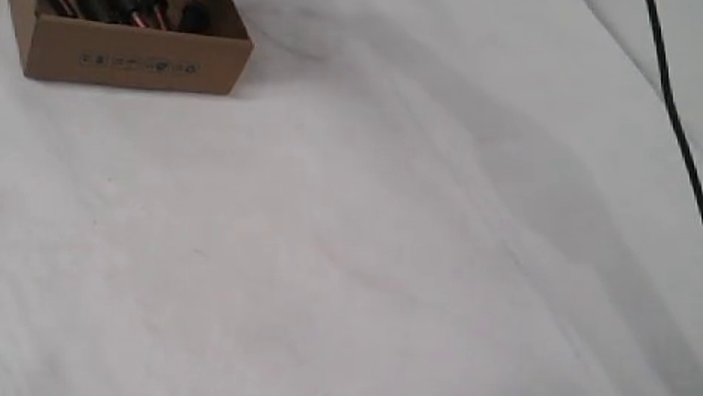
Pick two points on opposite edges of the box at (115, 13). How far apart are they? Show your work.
True size ≈ 15.3 cm
Opposite edges: (11, 13), (237, 13)
Size in the image = 237 - 11 = 226 px
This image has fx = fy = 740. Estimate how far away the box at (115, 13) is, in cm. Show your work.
Distance = focal length × true size / size in the image = 740 × 15.3 / 226 = 50.1 cm
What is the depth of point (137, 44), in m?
0.478
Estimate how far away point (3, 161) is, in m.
0.441
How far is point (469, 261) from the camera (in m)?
0.562
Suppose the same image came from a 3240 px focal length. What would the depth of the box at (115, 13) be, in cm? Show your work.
Distance = focal length × true size / size in the image = 3240 × 15.3 / 226 = 219.3 cm
